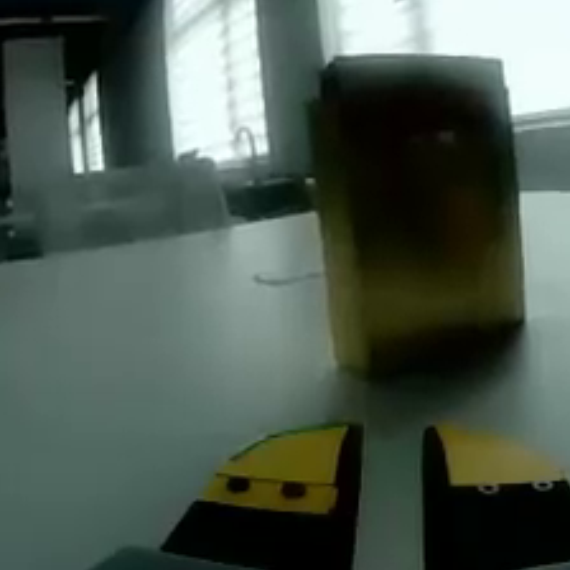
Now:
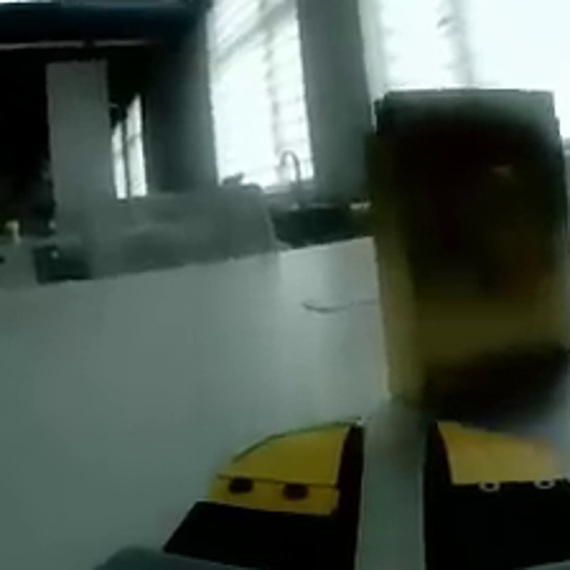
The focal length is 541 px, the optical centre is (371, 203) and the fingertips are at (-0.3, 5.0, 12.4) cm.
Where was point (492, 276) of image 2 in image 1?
[437, 247]
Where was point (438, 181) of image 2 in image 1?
[383, 150]
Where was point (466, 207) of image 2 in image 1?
[412, 178]
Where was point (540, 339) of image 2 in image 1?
[488, 311]
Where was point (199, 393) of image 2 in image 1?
[156, 370]
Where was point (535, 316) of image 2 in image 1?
[482, 288]
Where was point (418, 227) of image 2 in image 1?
[362, 197]
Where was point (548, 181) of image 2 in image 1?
[495, 151]
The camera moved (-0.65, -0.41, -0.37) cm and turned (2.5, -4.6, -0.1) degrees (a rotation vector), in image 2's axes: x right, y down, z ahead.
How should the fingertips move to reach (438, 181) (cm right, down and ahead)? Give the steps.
Match in image 1: (383, 150)
Lens distortion: too large to triangulate
Depth by eye: about 28.6 cm
Right of the camera = (x - centre x) * depth / focal length = (438 - 371) * 28.6 / 541 = 3.5 cm
Down from the camera = (y - centre y) * depth / focal length = (181 - 203) * 28.6 / 541 = -1.2 cm
From the fingertips = (right, down, depth) - fingertips = (3.5, -1.2, 28.6) - (-0.3, 5.0, 12.4) = (3.8, -6.2, 16.2) cm
Is that point where the fingertips would close? no
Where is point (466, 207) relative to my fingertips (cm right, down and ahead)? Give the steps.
Match in image 1: (412, 178)
Lens distortion: too large to triangulate
Depth by eye: about 29.2 cm
Right of the camera = (x - centre x) * depth / focal length = (466 - 371) * 29.2 / 541 = 5.1 cm
Down from the camera = (y - centre y) * depth / focal length = (207 - 203) * 29.2 / 541 = 0.2 cm
From the fingertips = (right, down, depth) - fingertips = (5.1, 0.2, 29.2) - (-0.3, 5.0, 12.4) = (5.4, -4.8, 16.8) cm
Is that point where the fingertips would close? no
